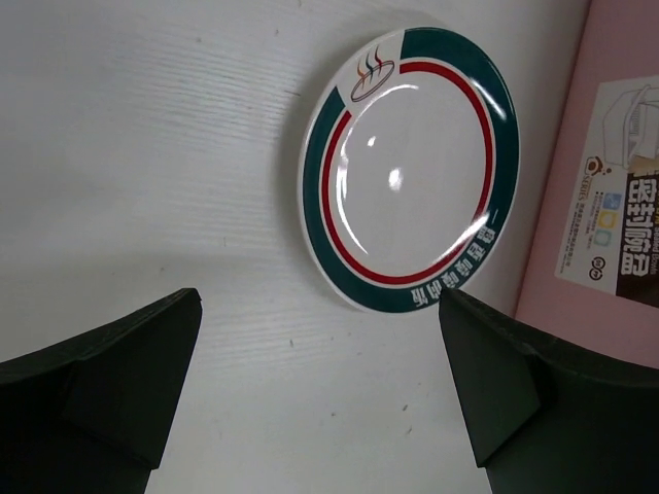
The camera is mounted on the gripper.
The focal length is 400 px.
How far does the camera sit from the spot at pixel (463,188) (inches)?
around 11.4 in

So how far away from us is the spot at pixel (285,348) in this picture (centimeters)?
around 25.1 cm

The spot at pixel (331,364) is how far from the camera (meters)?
around 0.275 m

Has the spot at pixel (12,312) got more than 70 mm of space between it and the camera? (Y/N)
Y

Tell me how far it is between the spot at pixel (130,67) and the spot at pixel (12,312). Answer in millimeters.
around 118 mm

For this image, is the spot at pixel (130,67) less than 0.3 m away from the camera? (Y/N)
Y

